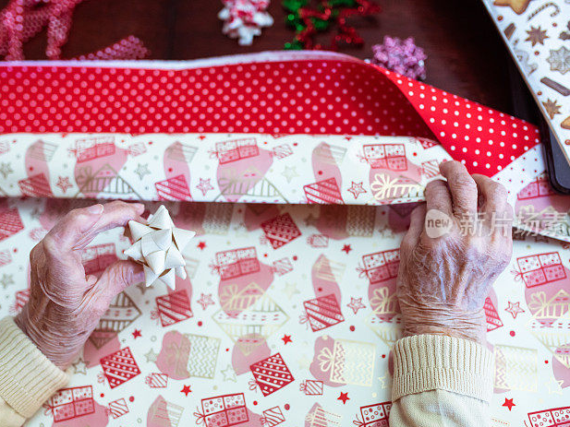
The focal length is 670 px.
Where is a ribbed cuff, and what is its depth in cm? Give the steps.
Pixel: (442, 366)
Edges: (394, 362), (493, 371)
Span in the image = sqrt((493 - 394)**2 + (371 - 362)**2) = 99 px
Actual span ~ 8.3 cm
Depth = focal length * actual span / span in the image = 670 * 8.3 / 99 = 56.2 cm
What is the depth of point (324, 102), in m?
0.641
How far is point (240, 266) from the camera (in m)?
0.634
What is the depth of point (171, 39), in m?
0.716
